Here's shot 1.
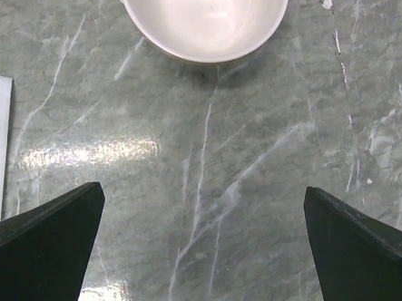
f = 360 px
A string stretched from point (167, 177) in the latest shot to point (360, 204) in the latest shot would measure 0.166 m.
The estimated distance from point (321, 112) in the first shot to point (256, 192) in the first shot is 0.089 m.
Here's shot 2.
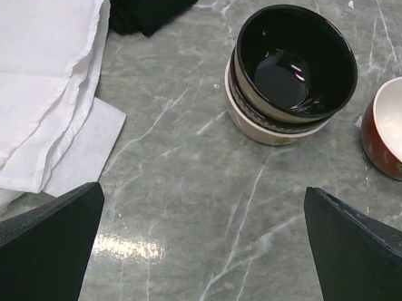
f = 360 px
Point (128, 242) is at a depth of 0.329 m.
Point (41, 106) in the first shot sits 0.278 m from the camera.
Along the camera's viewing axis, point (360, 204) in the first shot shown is 0.298 m out.
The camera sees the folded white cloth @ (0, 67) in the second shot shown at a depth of 0.346 m.
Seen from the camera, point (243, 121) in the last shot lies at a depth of 0.333 m.
